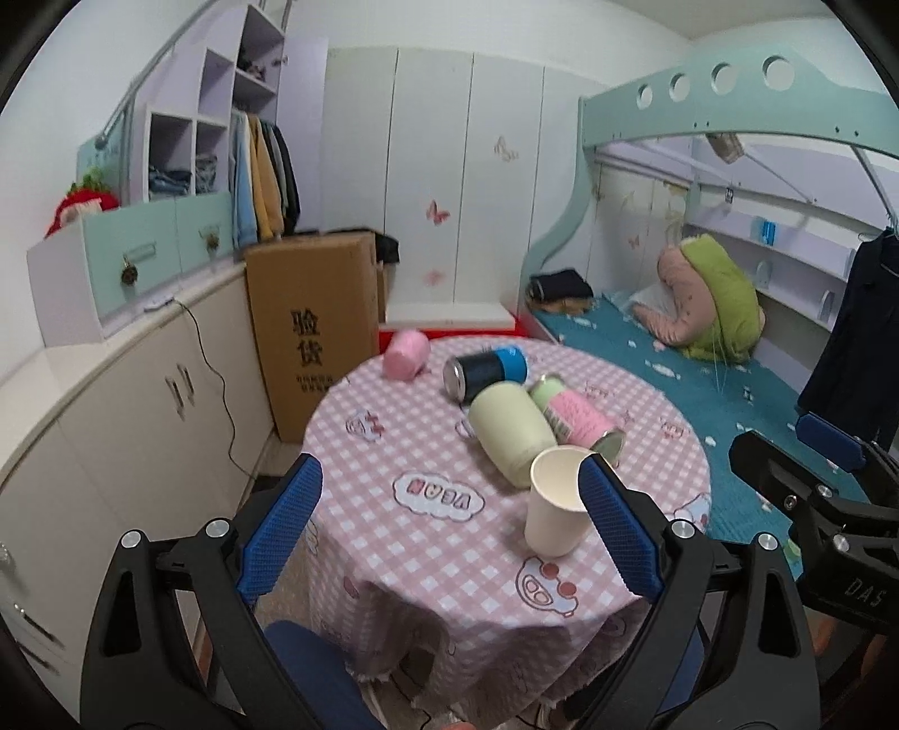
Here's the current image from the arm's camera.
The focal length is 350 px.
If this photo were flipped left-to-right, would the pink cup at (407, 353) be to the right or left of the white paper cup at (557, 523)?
right

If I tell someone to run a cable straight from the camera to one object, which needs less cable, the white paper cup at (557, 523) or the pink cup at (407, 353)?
the white paper cup

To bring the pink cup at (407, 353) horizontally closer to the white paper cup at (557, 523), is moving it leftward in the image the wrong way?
yes

